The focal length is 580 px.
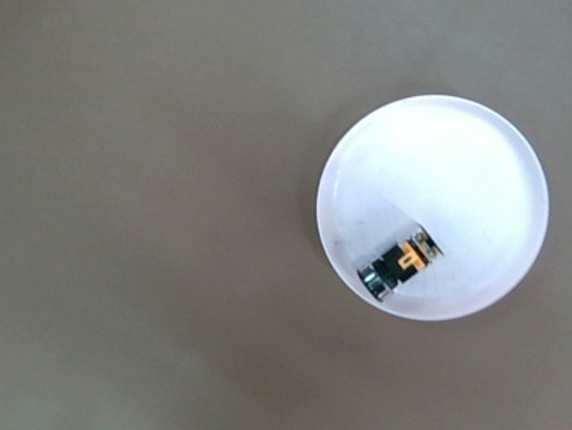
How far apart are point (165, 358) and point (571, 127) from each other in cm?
41.3

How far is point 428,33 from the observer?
1.486ft

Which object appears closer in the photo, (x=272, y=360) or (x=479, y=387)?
(x=479, y=387)

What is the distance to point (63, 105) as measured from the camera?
52.8 centimetres

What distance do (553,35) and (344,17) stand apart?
0.16 meters

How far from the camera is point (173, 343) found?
1.820 ft

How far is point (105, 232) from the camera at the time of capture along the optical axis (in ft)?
1.79

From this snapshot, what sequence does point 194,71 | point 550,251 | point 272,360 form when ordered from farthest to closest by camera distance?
1. point 272,360
2. point 194,71
3. point 550,251

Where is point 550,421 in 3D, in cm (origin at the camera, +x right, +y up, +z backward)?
(23.8, -18.6, -49.5)

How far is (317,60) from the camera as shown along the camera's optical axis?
1.558ft

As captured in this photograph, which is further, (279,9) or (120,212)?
(120,212)

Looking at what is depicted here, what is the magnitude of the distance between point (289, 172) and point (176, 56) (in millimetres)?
133

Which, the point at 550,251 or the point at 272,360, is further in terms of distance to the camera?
the point at 272,360

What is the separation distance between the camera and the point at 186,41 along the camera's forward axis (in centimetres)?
49.4

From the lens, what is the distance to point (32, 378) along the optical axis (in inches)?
23.44

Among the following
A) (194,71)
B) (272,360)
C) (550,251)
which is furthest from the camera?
(272,360)

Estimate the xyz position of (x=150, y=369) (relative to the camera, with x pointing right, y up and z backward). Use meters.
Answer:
(-0.131, -0.150, -0.565)

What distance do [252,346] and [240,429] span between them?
90 mm

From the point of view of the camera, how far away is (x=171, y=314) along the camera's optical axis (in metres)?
0.55

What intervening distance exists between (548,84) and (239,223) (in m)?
0.28

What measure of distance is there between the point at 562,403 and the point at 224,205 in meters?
0.35

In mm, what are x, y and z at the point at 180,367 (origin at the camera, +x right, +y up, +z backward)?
(-101, -147, -559)

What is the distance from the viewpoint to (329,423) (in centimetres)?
53.9
